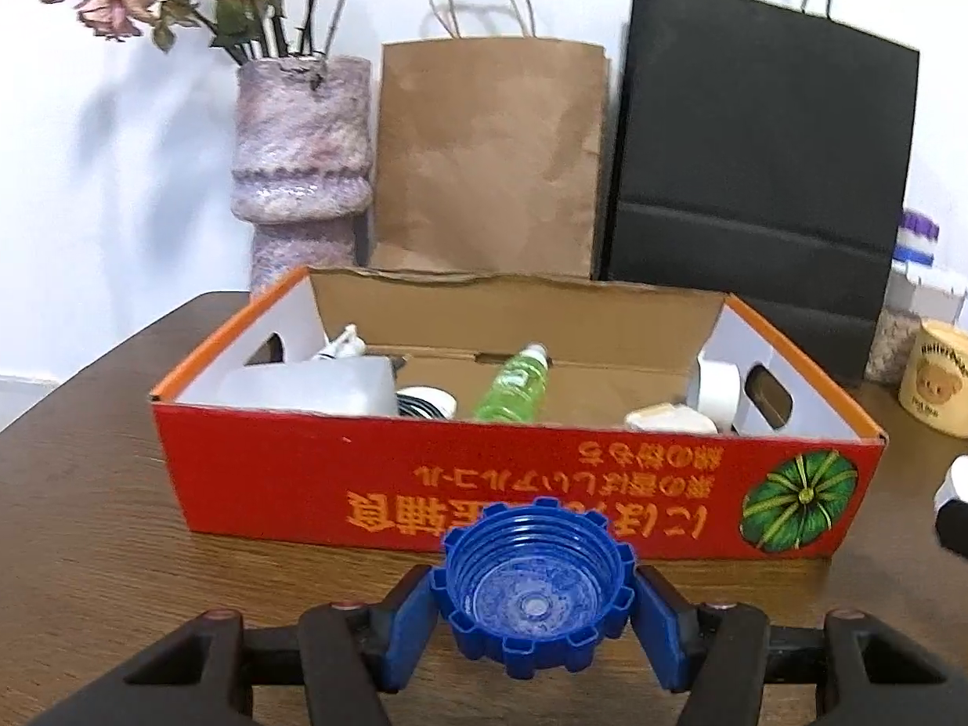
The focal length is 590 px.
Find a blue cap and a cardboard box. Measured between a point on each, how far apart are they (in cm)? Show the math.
Blue cap: pixel (529, 585), depth ≈ 15.4 cm
Cardboard box: pixel (372, 482), depth ≈ 23.0 cm
Difference across the image ≈ 6.8 cm
Depth difference = 23.0 - 15.4 = 7.6 cm
Total distance = sqrt(difference across the image^2 + depth difference^2) = sqrt(6.8^2 + 7.6^2) = 10.2 cm
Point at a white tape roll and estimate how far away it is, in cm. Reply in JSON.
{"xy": [716, 381], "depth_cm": 35.7}
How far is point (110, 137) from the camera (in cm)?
51.1
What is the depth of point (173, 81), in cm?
48.5
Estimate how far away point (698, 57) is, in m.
0.383
